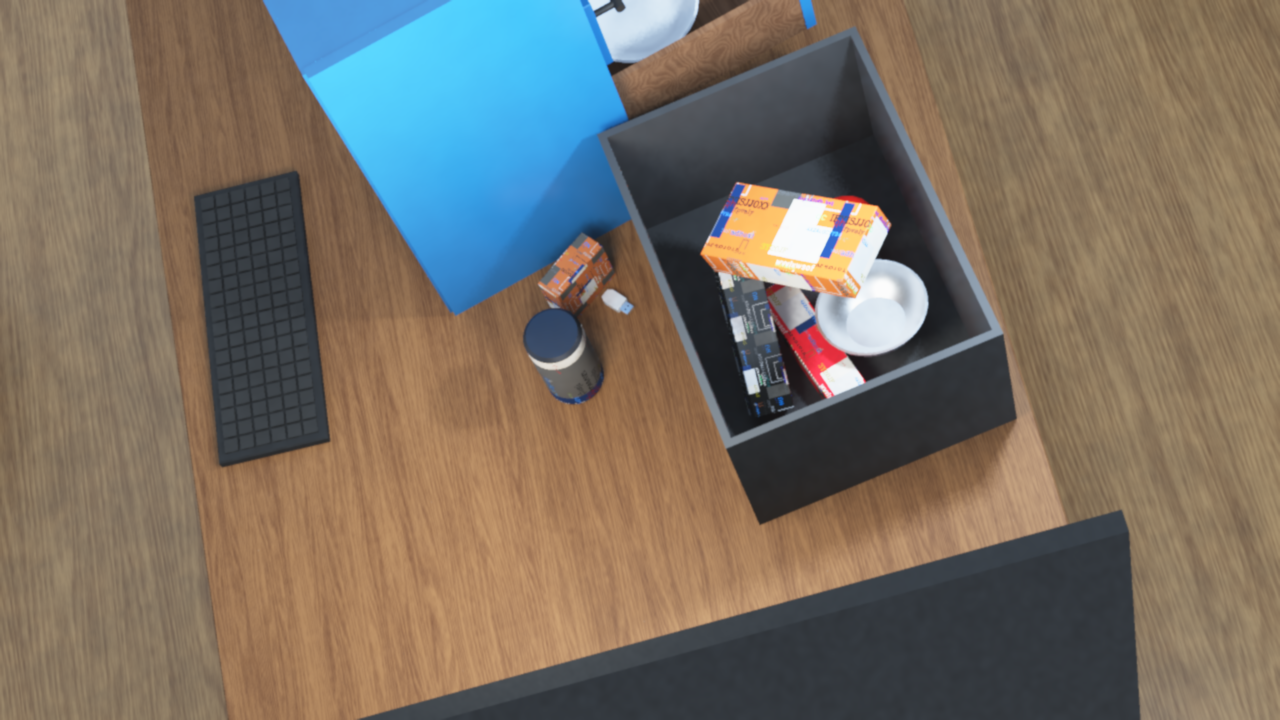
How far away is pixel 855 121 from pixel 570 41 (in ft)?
1.388

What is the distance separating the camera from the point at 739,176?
281.9cm

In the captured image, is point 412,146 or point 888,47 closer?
point 412,146

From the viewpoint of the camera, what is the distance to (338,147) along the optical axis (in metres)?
2.984

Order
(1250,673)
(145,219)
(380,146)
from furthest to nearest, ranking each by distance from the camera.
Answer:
(145,219) → (1250,673) → (380,146)

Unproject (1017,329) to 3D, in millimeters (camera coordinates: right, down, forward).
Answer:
(571, -46, 3746)

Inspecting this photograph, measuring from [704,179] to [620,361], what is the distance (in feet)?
0.744

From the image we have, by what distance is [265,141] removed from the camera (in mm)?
3008

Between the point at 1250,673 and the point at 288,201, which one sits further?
the point at 1250,673

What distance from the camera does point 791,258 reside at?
101.25 inches

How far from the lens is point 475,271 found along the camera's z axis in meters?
2.798

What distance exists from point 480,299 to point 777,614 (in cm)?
89.6

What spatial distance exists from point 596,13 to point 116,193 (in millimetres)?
1799

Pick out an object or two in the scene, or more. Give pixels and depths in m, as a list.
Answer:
- box (796,239): 2.581 m
- plug (617,302): 2.811 m

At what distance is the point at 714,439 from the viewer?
8.949ft

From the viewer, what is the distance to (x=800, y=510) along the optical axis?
105.25 inches

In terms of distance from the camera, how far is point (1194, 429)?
3625 millimetres

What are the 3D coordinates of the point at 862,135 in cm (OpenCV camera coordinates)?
(25.5, -25.7, 283.5)
